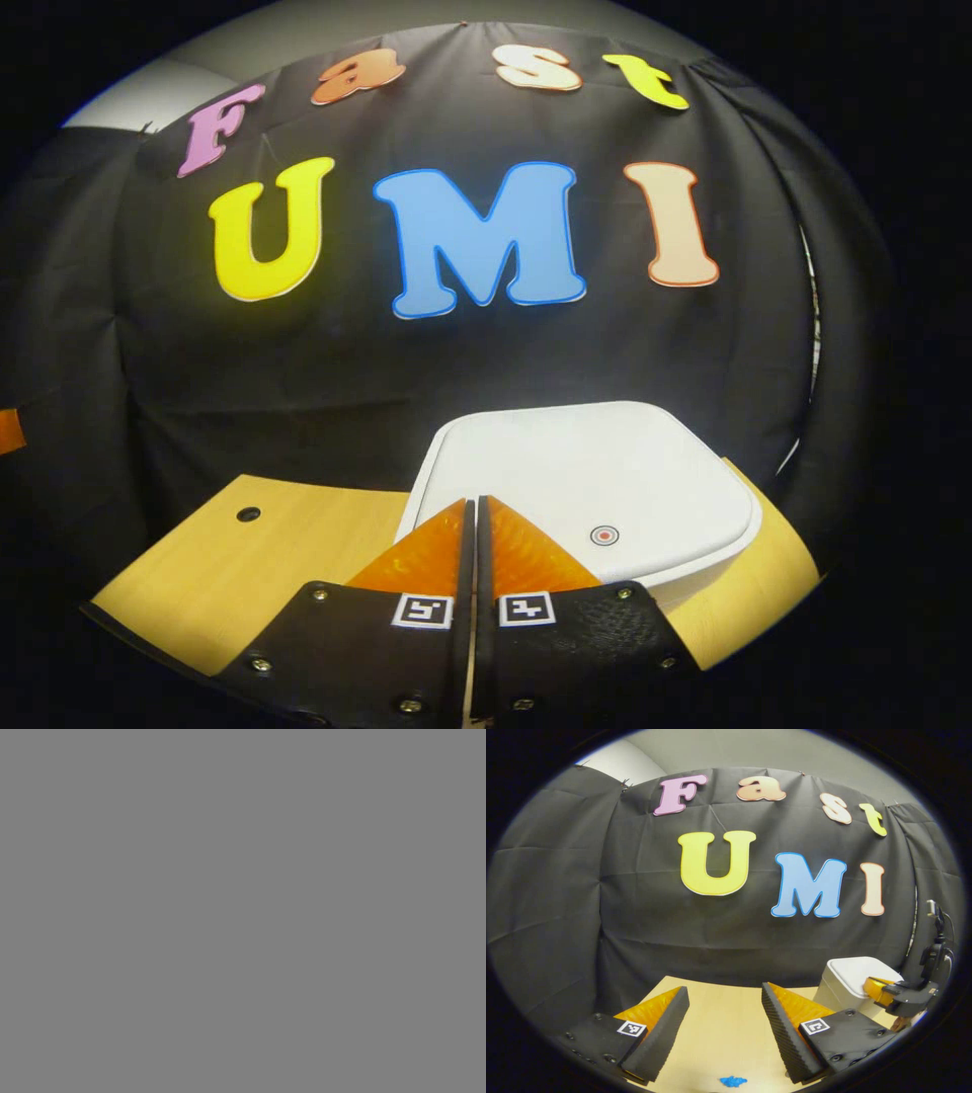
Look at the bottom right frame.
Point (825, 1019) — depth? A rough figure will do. 6 cm
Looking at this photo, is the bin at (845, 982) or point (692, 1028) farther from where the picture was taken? point (692, 1028)
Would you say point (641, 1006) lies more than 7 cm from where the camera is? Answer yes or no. yes
